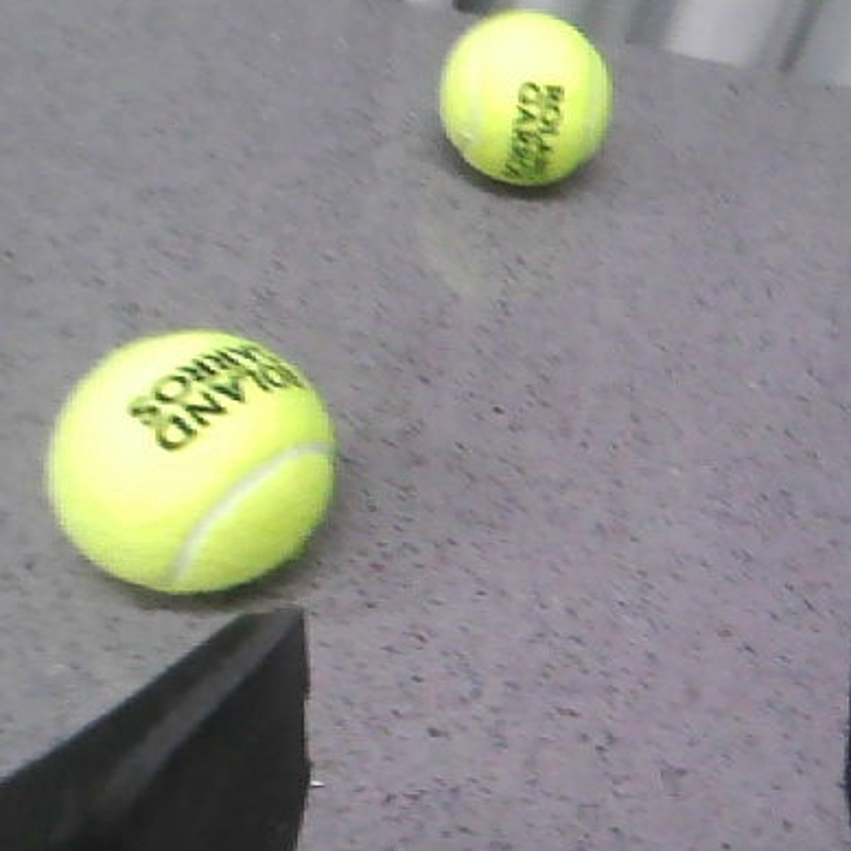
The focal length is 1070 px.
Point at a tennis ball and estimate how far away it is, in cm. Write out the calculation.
Pixel: (191, 451)
Endpoints: (190, 331), (190, 591)
Span in the image = 591 − 331 = 260 px
True span ≈ 6.5 cm
Depth = focal length × true span ÷ span in the image = 1070 × 6.5 ÷ 260 = 26.8 cm
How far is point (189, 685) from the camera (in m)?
0.092
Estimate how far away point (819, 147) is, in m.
0.527
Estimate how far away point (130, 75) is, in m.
0.447
